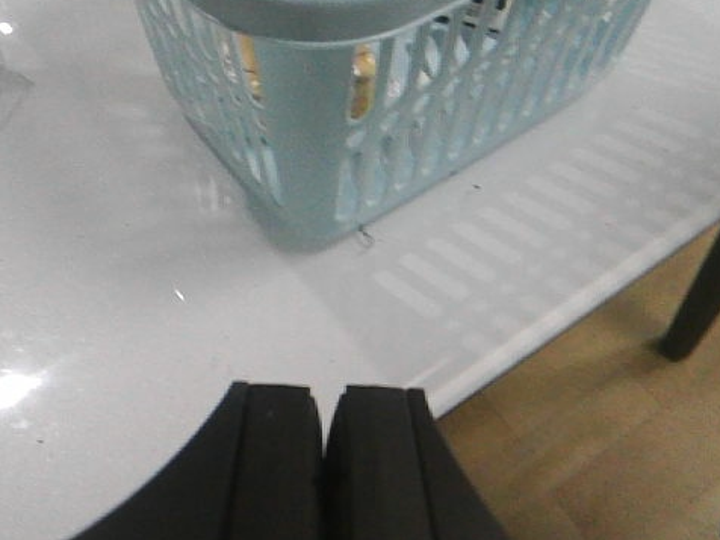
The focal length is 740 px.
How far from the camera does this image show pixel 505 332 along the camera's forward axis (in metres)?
0.386

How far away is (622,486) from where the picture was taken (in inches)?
45.04

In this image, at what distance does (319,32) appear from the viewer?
9.64 inches

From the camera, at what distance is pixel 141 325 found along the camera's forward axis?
0.376m

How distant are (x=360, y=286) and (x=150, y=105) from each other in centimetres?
18.5

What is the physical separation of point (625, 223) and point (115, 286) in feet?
0.934

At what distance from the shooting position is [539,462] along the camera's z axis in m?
1.159

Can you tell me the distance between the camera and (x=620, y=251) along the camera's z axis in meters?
0.418

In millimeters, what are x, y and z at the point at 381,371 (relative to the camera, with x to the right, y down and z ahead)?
(11, 50, 369)

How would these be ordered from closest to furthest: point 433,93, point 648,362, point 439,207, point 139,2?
1. point 433,93
2. point 139,2
3. point 439,207
4. point 648,362

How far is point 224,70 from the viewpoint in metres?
0.332

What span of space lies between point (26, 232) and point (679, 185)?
0.376 meters

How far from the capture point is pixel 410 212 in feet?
1.392

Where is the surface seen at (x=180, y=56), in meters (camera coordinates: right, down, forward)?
(-0.092, -0.110, 0.380)

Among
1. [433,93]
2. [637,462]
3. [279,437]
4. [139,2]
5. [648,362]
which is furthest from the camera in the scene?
[648,362]

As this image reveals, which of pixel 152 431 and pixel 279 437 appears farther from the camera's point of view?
pixel 152 431

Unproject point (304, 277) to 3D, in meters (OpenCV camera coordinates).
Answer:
(-0.030, 0.004, 0.397)

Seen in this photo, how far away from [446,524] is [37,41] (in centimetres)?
49.9

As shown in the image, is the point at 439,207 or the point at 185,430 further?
the point at 439,207

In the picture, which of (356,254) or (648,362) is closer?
(356,254)

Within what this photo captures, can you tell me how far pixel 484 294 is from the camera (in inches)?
15.65

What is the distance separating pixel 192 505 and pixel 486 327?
1.041 ft

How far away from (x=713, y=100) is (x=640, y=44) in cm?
6.3
